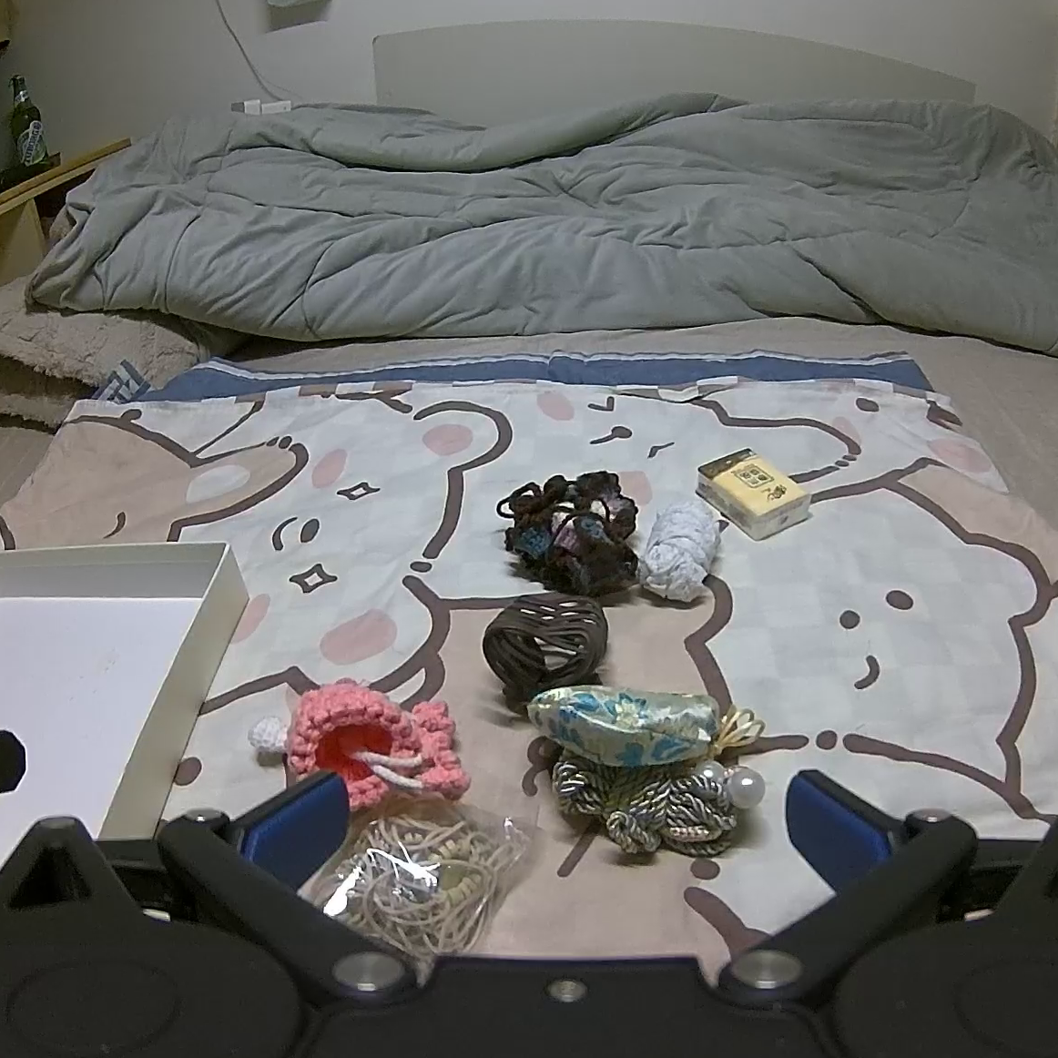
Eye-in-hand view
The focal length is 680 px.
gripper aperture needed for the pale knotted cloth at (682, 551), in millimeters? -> 44 mm.
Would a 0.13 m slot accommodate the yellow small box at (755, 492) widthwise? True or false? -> True.
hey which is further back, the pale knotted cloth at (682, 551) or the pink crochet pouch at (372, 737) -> The pale knotted cloth.
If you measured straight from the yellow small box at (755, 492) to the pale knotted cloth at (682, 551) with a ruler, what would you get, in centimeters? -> 9.5 cm.
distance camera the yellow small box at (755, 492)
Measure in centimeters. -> 46.7 cm.
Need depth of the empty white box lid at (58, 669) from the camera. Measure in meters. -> 0.388 m.
